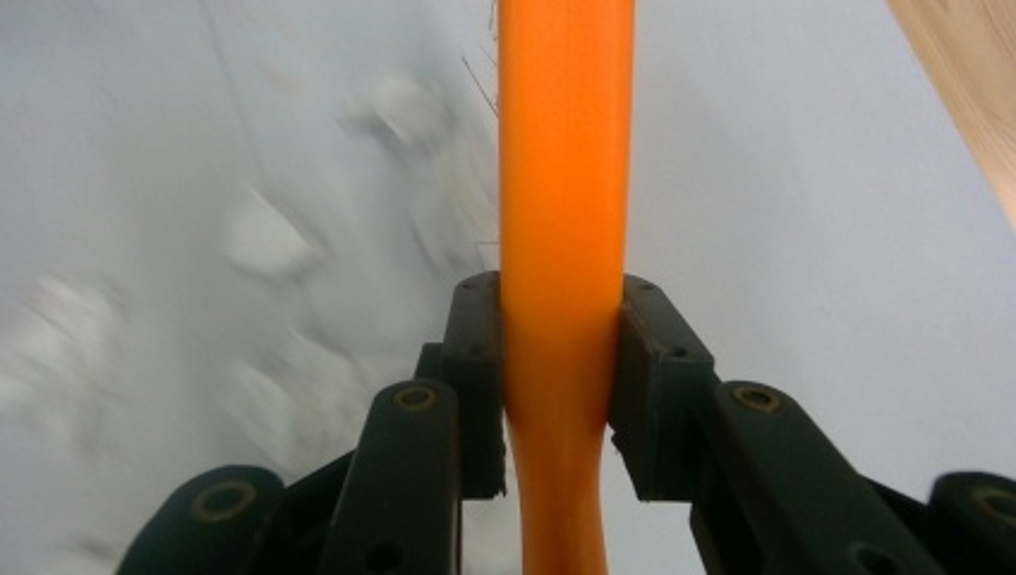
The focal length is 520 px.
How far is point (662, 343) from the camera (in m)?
0.08
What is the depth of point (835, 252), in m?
0.23
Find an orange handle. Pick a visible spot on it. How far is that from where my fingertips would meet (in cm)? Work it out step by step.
Where the fingertips would meet: at (548, 317), depth ≈ 11.2 cm
Orange handle: at (566, 37), depth ≈ 7.9 cm
Ahead = object depth − fingertip depth = 7.9 − 11.2 = -3.3 cm
Right of the fingertips ≈ 0.0 cm
Down from the fingertips ≈ -4.4 cm
Total distance = √(ahead² + right² + down²) = √((-3.3)² + 0.0² + (-4.4)²) = 5.5 cm
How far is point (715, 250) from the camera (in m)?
0.22
